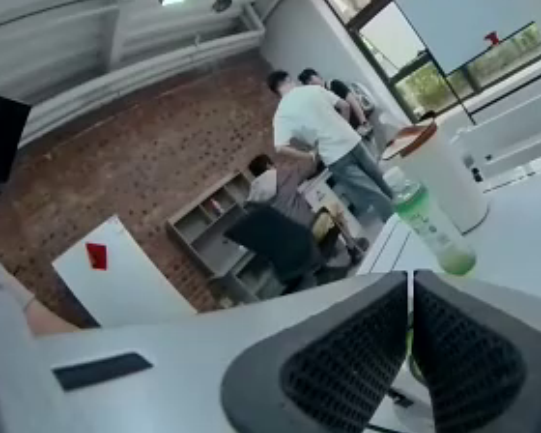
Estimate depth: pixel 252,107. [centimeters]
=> Maybe 345.4 cm.
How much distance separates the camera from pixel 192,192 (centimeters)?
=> 296.7 cm from the camera.
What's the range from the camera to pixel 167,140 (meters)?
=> Maybe 2.948 m.
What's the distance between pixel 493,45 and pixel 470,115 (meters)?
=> Roughly 0.655 m in a straight line.
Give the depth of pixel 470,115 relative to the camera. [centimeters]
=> Roughly 196.4 cm.
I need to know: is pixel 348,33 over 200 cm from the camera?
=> yep
